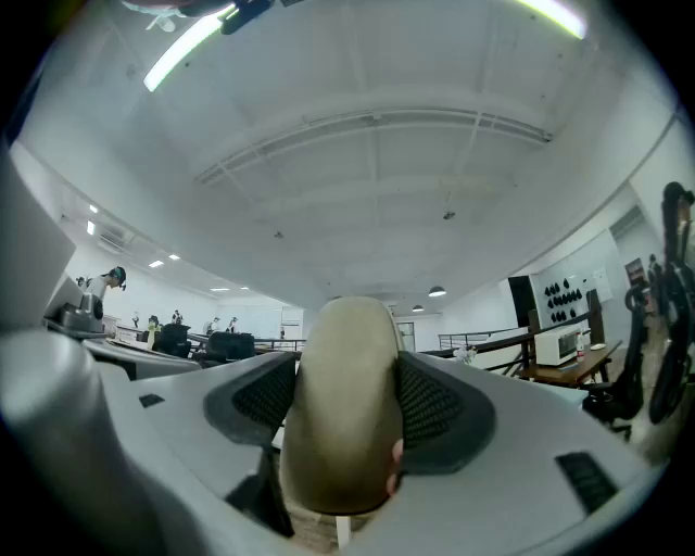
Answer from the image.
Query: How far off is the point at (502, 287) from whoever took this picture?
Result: It's roughly 3.436 meters from the lens.
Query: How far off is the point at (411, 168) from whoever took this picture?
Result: It's roughly 2.351 meters from the lens.
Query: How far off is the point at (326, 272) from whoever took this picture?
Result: It's roughly 5.789 meters from the lens.
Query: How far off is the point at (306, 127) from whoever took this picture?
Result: It's roughly 1.533 meters from the lens.
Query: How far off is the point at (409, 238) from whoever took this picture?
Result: It's roughly 4.111 meters from the lens.
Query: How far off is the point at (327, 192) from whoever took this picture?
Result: It's roughly 2.860 meters from the lens.
